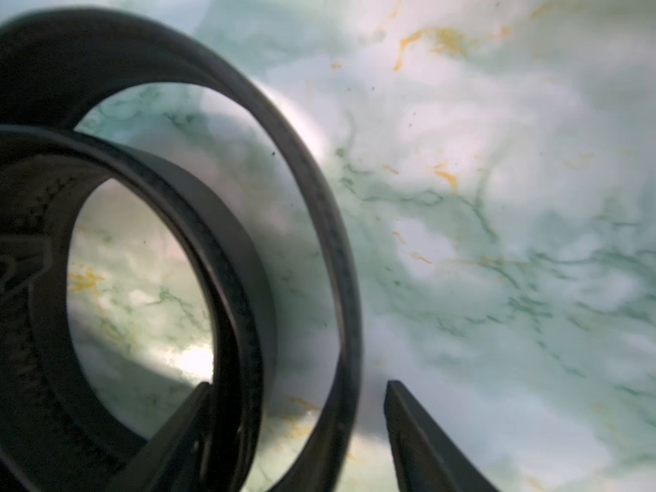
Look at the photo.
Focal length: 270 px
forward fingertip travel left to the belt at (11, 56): 5 cm
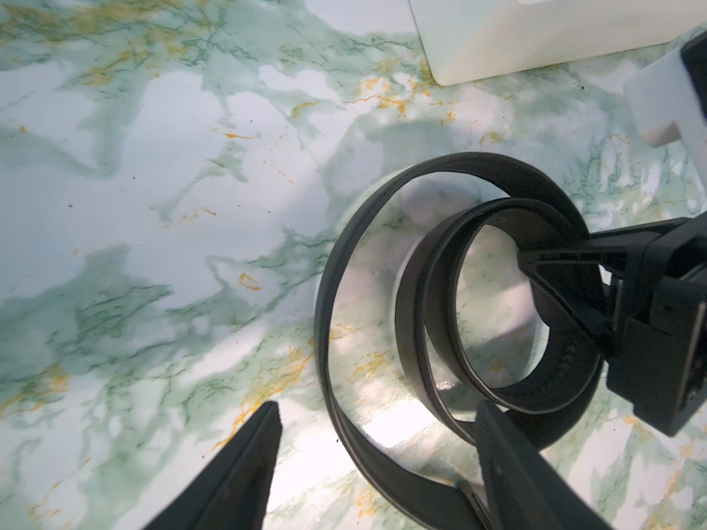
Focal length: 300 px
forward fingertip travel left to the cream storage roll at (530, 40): 15 cm
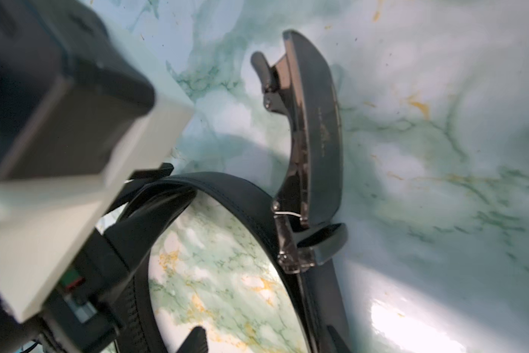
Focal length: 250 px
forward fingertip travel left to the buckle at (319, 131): 3 cm
